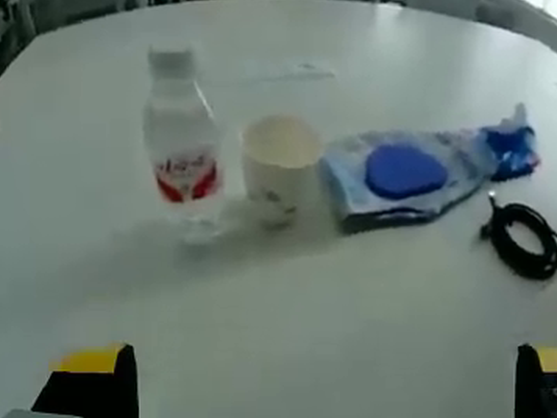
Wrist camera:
[INFO] the spot at pixel column 184, row 362 range from camera: 23.4 centimetres.
[INFO] point-to-point distance the spot at pixel column 75, row 290–the spot at pixel column 539, row 113: 74.8 centimetres.
[INFO] depth to the spot at pixel column 539, row 113: 45.4 centimetres.
[INFO] the spot at pixel column 298, row 269 distance to camera: 28.5 centimetres.
[INFO] the spot at pixel column 407, row 295 distance to camera: 26.3 centimetres.
